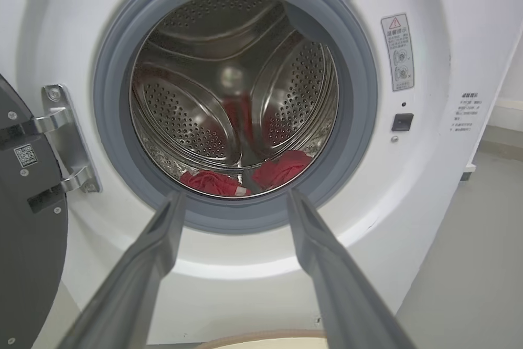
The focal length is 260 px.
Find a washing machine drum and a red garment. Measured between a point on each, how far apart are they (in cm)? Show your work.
Washing machine drum: at (234, 96), depth ≈ 69.1 cm
Red garment: at (211, 182), depth ≈ 63.6 cm
Offset in the image plane ≈ 23.9 cm
Depth offset = 69.1 - 63.6 = 5.5 cm
Total distance = sqrt(offset in the image plane^2 + depth offset^2) = sqrt(23.9^2 + 5.5^2) = 24.5 cm
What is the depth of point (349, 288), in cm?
6.3
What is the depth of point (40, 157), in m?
0.27
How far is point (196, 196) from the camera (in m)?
0.45
